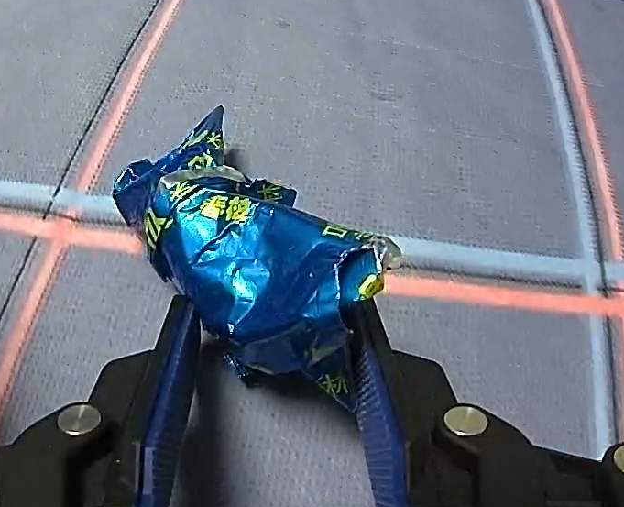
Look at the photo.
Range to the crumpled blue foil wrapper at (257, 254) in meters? 0.099m
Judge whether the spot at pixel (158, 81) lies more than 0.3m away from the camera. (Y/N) N
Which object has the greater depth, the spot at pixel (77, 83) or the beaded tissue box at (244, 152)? can't see any beaded tissue box
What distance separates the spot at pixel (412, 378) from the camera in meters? 0.089m
